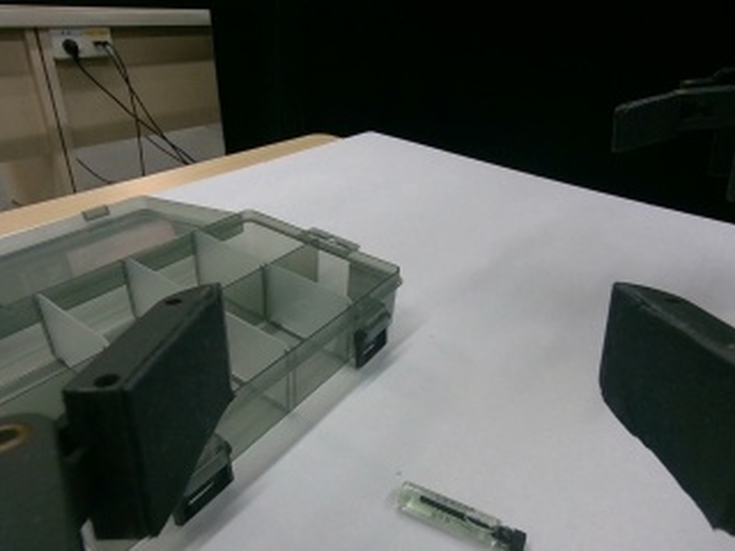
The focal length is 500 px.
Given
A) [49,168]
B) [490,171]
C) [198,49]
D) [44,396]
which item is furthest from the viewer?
[198,49]

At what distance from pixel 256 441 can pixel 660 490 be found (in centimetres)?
18.3

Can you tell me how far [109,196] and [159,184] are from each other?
53 millimetres

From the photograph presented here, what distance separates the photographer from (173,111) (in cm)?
172.8

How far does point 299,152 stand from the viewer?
60.4cm

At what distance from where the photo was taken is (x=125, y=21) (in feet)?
4.904

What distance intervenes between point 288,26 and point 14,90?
80.3cm

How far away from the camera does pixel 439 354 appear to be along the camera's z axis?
292 mm

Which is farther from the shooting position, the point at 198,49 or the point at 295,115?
the point at 198,49

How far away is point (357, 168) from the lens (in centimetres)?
56.9

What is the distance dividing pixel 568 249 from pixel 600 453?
226 millimetres

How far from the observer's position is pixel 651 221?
0.489 metres

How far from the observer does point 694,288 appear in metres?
0.378

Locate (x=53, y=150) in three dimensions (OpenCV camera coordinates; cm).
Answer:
(-94.0, -37.6, 150.4)

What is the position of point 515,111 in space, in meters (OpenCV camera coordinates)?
(0.270, -0.299, 0.901)

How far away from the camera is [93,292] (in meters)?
0.274

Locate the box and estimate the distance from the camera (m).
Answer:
[152,285], 0.275 m

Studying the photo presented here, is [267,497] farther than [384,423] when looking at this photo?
No

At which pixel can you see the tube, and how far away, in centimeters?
(458, 517), 19.8 centimeters
